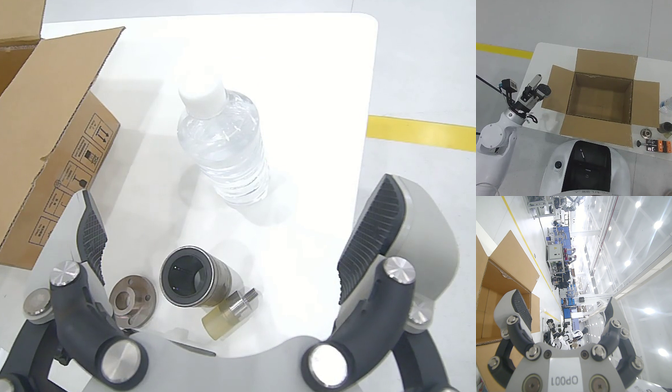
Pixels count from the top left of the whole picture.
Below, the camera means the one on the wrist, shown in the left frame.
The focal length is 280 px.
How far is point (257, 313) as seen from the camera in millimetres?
288

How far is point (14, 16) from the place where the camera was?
28.0cm

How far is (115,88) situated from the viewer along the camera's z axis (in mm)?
441

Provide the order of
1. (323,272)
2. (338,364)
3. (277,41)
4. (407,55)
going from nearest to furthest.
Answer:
(338,364) < (323,272) < (277,41) < (407,55)

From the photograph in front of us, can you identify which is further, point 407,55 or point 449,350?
point 407,55

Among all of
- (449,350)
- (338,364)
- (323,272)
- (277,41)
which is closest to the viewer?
(338,364)

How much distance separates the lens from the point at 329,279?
0.284 metres

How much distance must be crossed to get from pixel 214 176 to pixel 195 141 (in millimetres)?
55

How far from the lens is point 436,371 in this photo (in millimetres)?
74

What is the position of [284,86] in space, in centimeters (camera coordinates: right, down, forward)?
(6.5, -14.8, 37.0)

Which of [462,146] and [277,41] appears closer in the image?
[277,41]

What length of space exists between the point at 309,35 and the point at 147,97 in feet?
0.888

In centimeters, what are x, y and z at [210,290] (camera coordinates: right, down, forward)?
(-2.3, 8.0, 24.3)

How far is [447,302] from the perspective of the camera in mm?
793

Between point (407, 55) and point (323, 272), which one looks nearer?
point (323, 272)

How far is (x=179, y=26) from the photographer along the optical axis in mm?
454

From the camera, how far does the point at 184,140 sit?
211 millimetres

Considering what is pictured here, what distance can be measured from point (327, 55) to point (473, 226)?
792mm

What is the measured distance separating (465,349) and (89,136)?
0.997m

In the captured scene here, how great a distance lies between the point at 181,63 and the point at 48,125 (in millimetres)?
280

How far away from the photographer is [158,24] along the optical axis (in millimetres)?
468

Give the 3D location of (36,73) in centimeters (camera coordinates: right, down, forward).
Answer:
(-19.9, -11.7, 24.4)

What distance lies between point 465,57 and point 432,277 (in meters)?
1.371
